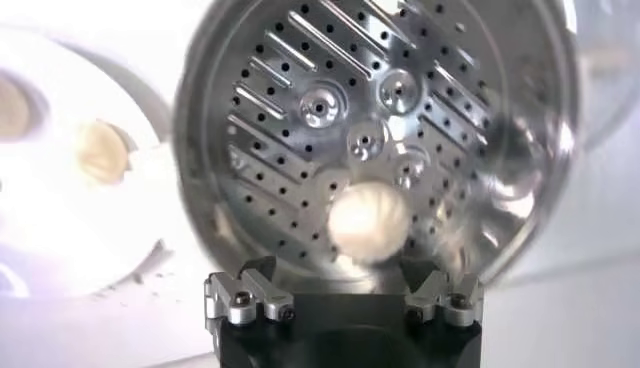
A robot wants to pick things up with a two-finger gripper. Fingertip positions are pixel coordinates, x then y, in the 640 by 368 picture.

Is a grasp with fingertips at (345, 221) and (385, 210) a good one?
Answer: No

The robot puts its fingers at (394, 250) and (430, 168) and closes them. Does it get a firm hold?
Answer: No

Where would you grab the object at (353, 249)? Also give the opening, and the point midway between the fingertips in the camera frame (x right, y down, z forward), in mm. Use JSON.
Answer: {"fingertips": [[326, 245], [406, 192]], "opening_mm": 90, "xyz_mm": [40, 30, 314]}

